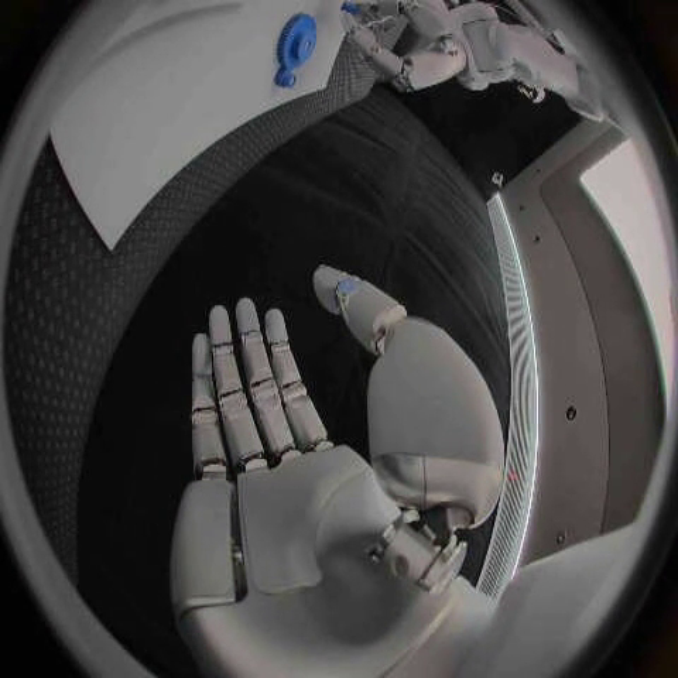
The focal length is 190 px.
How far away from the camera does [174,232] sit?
0.163 metres

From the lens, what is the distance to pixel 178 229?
168 millimetres

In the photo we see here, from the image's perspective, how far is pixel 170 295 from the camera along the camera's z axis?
0.176 m

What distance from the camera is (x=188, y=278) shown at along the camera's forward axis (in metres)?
0.187

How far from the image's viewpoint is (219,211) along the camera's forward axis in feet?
0.704

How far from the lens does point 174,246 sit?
0.579ft
